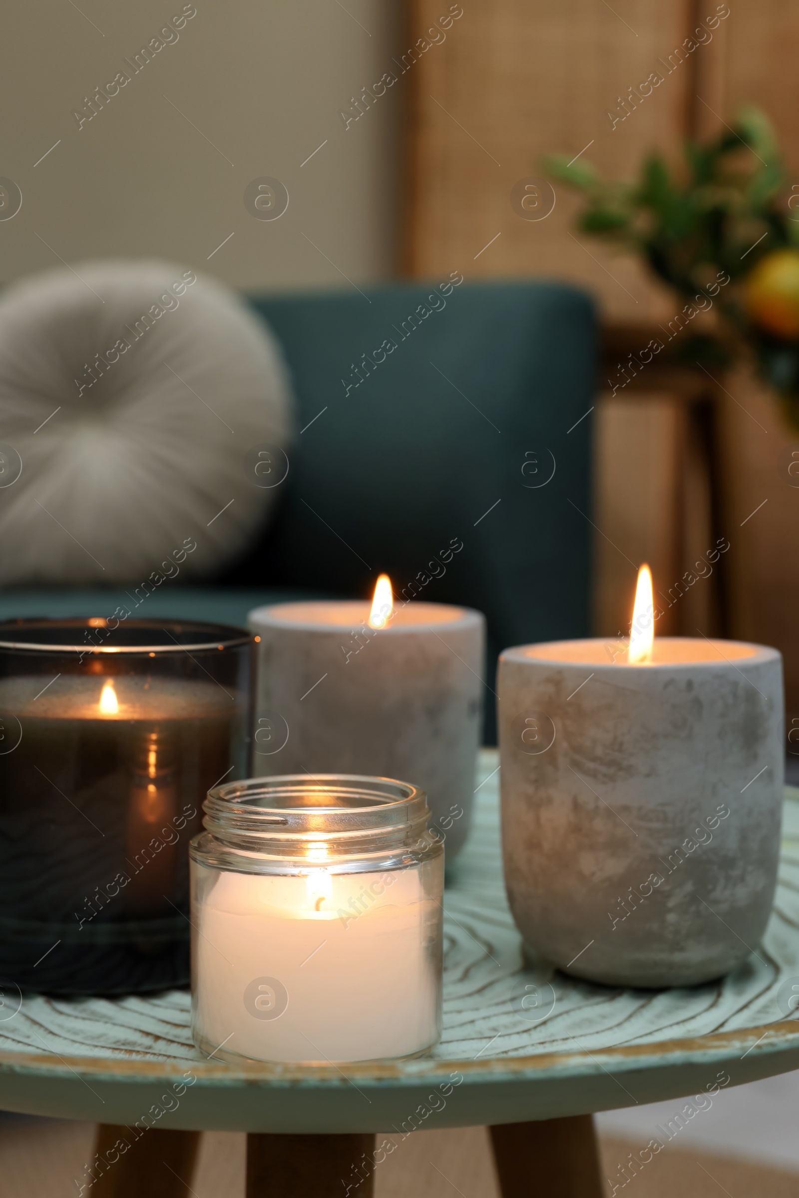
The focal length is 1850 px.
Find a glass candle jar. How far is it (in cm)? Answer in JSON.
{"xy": [316, 920], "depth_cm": 46.1}
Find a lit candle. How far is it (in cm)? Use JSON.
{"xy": [641, 800], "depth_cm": 51.0}
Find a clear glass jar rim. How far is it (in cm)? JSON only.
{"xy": [315, 815], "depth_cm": 47.0}
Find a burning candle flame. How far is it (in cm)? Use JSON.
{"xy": [642, 618], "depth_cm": 54.2}
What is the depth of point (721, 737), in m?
0.510
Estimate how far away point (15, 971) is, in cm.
50.8
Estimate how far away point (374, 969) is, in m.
0.462
